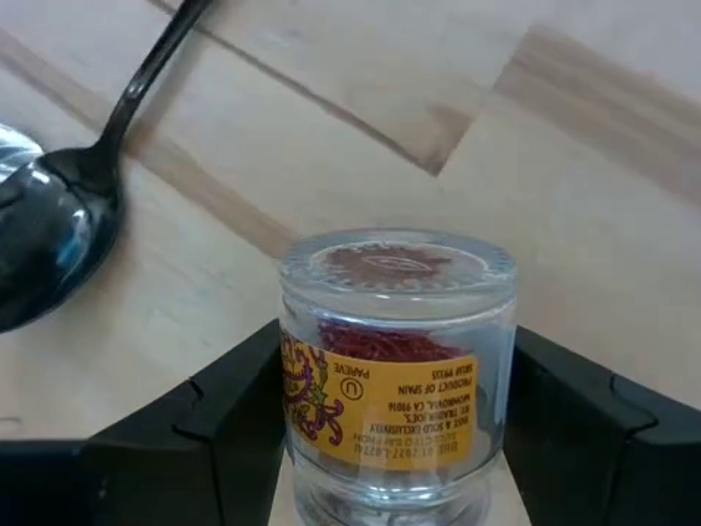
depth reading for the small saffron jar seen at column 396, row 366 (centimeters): 7
